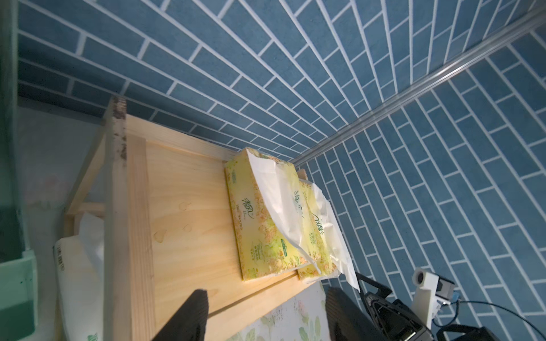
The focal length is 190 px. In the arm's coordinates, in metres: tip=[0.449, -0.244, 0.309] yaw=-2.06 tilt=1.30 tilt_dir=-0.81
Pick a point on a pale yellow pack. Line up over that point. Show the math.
Pale yellow pack: pixel (268, 256)
Where the gripper would land: (181, 308)
Error right in the picture ≈ 0.052 m
Error up in the picture ≈ 0.040 m
Picture right, in the arm's axes = (cos(yaw), sin(yaw)) = (cos(-2.06), sin(-2.06)) = (-0.470, -0.883)
Picture up, in the arm's axes = (-sin(yaw), cos(yaw)) = (0.883, -0.470)
Move = error right × picture right + error up × picture up = 0.052 × (-0.470, -0.883) + 0.040 × (0.883, -0.470) = (0.011, -0.065) m
New position = tip + move = (0.449, -0.244) + (0.011, -0.065) = (0.460, -0.309) m
Distance to move = √(0.011² + (-0.065)²) = 0.066 m
Lined up to begin with (within 0.02 m)? 0.066 ≥ 0.02, so no
